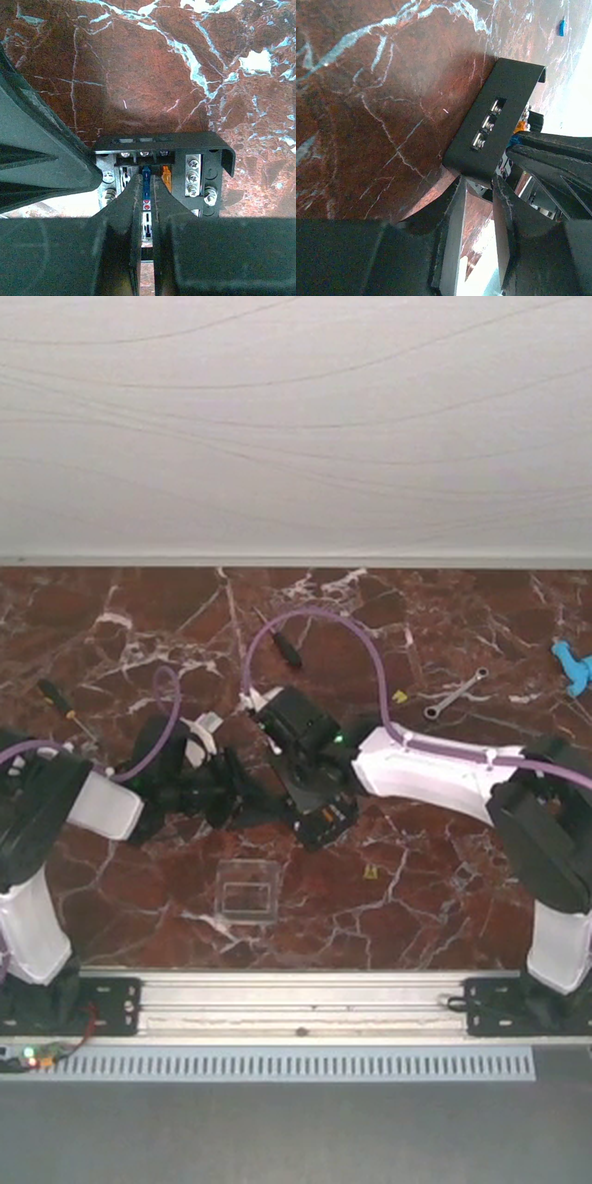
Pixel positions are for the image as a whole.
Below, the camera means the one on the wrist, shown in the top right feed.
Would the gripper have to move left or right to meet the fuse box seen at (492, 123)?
Right
